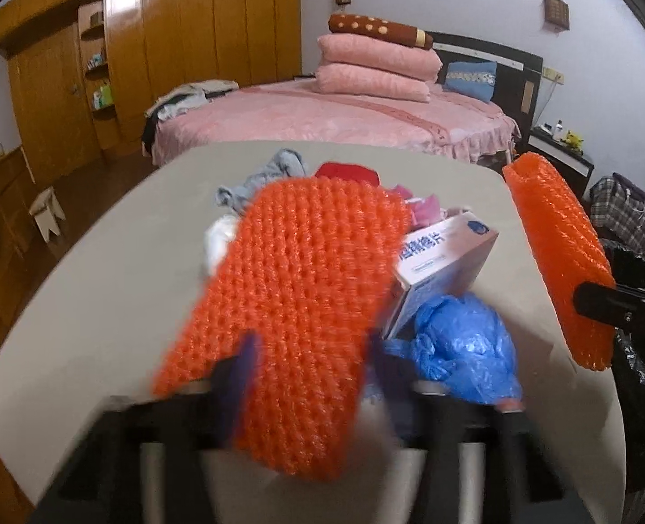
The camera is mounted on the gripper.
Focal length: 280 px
What distance separates pixel (518, 229) from pixel (298, 146) in m? Just the number.
0.344
Judging by depth only, is pixel (211, 177) nearer to the viewer than pixel (298, 146)? (Y/N)
Y
If you stretched a string from pixel (362, 488) straight to pixel (211, 177), how long would it be in m? Just the number.
0.370
